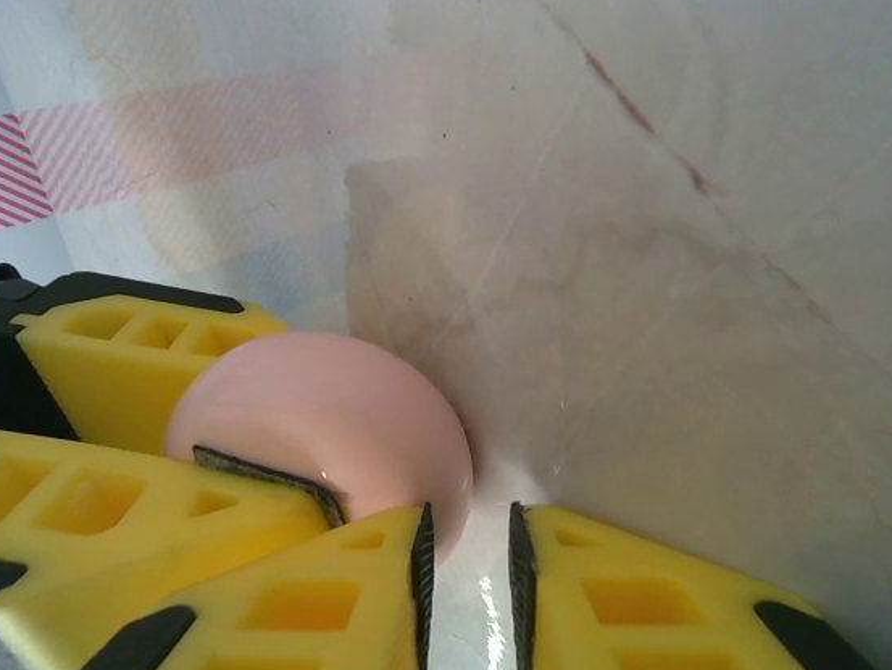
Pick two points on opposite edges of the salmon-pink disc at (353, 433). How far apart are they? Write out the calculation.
True span ≈ 4.4 cm
Endpoints: (203, 373), (471, 481)
Span in the image = √((471 − 203)² + (481 − 373)²) = 289 px
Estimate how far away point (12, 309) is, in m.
0.115
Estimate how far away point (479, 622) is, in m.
0.127
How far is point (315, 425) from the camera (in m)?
0.088
